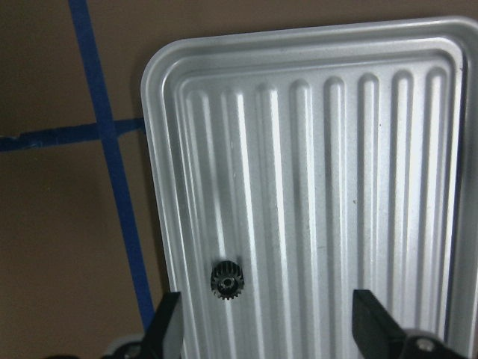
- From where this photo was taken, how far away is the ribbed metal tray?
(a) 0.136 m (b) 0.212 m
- b
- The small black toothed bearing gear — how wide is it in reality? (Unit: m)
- 0.021 m
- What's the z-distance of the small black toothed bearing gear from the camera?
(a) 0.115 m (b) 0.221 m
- b
